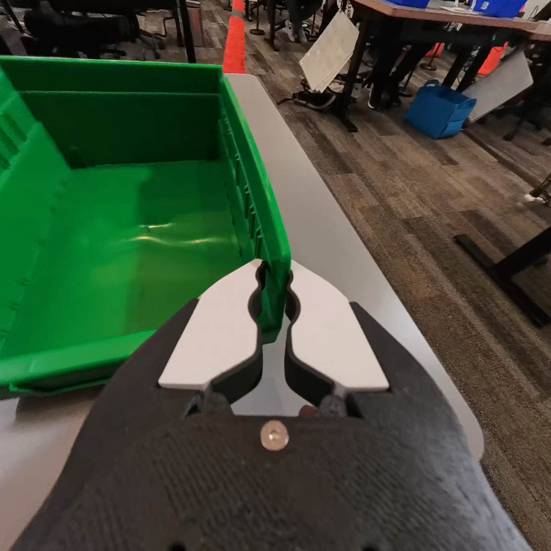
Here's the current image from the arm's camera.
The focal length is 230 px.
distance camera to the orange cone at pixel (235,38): 2.20 meters.
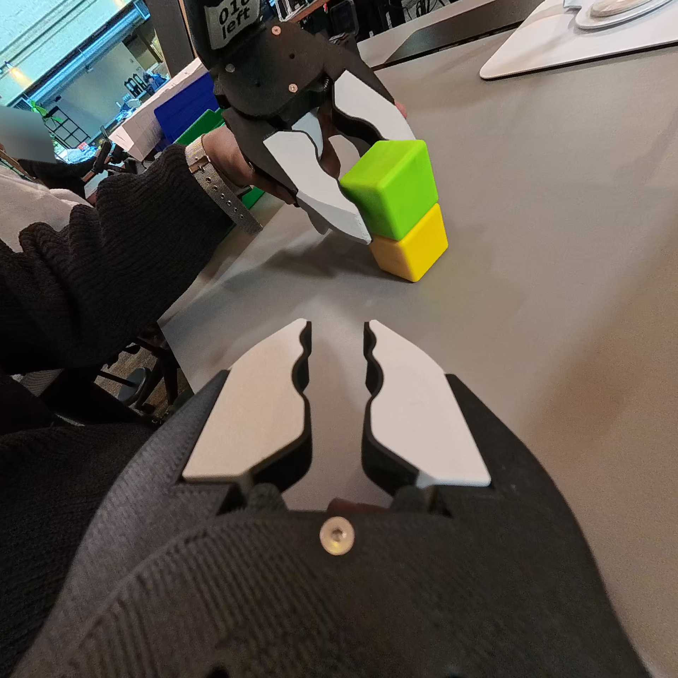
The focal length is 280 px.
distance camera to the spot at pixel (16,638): 0.13 meters.
